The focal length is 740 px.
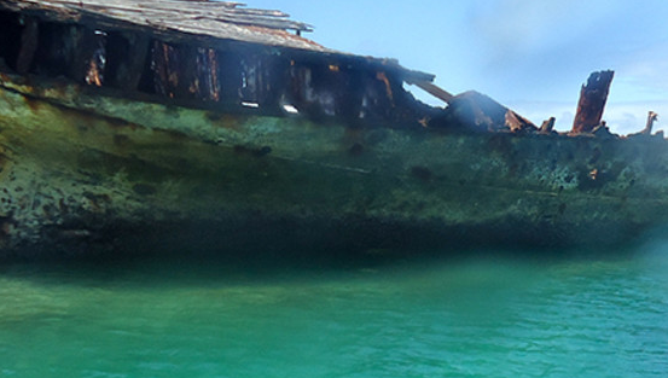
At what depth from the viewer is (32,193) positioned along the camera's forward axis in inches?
372

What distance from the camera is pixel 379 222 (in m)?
10.2

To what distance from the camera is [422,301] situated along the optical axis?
25.7 ft

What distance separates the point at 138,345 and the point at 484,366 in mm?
2772

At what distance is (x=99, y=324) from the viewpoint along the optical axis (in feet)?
22.2

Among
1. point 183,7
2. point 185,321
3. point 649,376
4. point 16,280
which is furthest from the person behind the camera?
point 183,7

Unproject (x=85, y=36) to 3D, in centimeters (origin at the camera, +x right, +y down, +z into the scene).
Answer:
(-261, -161, 803)

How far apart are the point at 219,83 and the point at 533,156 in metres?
4.73

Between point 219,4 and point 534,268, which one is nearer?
point 534,268

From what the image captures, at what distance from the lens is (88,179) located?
360 inches

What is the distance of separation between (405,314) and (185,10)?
5572 mm

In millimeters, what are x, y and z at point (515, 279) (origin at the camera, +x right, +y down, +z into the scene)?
(2321, 1156, 9230)

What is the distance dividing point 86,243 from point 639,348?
22.6 ft

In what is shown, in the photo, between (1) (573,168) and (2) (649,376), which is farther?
(1) (573,168)

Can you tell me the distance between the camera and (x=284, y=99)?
28.5 feet

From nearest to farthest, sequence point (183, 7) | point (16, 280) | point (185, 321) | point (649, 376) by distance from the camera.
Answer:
point (649, 376), point (185, 321), point (16, 280), point (183, 7)

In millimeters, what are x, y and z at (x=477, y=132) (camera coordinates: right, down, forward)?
(1952, -766, 9800)

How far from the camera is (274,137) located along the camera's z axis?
28.4 ft

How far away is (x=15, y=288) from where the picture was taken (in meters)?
8.32

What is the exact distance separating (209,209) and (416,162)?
274 centimetres

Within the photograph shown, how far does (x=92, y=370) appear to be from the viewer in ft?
17.9

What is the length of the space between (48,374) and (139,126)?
3561 millimetres

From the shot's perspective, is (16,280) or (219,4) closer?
(16,280)
